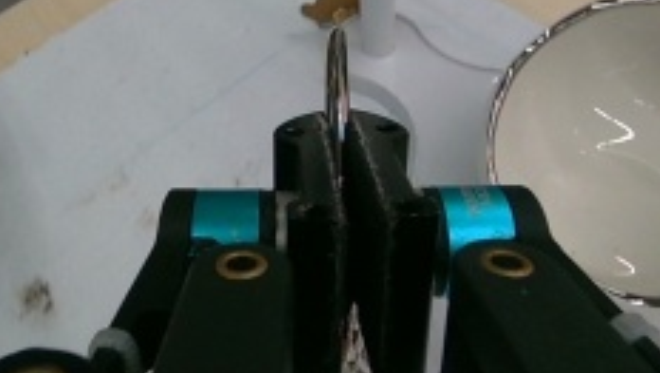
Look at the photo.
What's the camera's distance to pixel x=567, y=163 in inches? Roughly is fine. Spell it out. Twelve inches.
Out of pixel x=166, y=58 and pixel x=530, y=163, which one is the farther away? Pixel x=166, y=58.
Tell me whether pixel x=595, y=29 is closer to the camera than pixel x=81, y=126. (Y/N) Y.
